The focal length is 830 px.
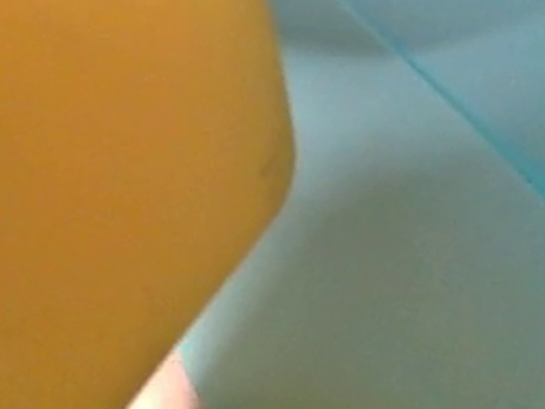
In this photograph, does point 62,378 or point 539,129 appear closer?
point 62,378

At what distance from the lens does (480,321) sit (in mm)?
66

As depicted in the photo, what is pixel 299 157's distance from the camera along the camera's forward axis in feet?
0.232

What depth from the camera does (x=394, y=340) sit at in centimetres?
7.2

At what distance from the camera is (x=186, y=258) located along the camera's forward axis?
0.043 meters

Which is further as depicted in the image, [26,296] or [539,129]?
[539,129]

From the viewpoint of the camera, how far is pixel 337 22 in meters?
0.065

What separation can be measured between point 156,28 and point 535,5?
2.8 cm

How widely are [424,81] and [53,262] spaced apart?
3.4cm

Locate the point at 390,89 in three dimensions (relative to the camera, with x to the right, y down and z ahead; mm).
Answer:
(9, -9, 63)

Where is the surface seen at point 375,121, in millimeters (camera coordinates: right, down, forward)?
(8, -6, 65)

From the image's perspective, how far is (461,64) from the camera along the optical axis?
0.195 ft

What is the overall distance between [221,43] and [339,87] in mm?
24

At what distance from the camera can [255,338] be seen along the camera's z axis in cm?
8.3

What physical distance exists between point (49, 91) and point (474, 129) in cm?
3.5

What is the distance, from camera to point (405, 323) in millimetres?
71

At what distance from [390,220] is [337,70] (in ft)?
0.042

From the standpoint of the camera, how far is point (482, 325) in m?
0.066

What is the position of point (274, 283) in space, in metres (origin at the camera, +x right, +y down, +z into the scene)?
(0.000, 0.007, 0.079)

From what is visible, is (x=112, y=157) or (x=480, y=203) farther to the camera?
(x=480, y=203)
